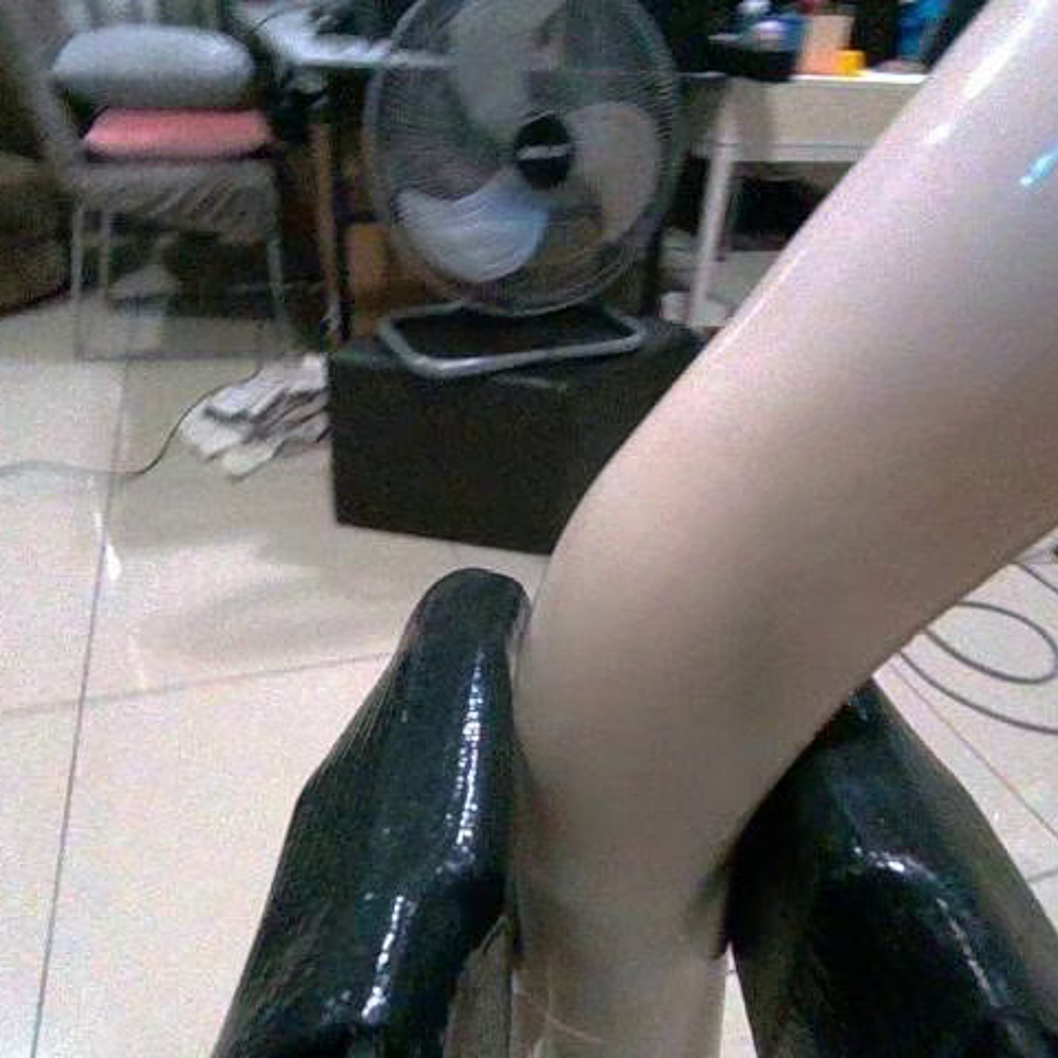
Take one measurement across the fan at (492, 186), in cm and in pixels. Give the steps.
Actual size ≈ 41.7 cm
Endpoints: (373, 190), (673, 180)
Size in the image = √((673 - 373)² + (190 - 180)²) = 300 px
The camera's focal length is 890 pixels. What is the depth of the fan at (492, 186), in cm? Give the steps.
Distance = focal length × actual size / size in the image = 890 × 41.7 / 300 = 123.7 cm
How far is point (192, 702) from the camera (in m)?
1.069
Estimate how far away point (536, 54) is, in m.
1.104
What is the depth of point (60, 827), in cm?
92.4
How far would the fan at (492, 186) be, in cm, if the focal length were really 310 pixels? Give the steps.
Distance = focal length × actual size / size in the image = 310 × 41.7 / 300 = 43.1 cm
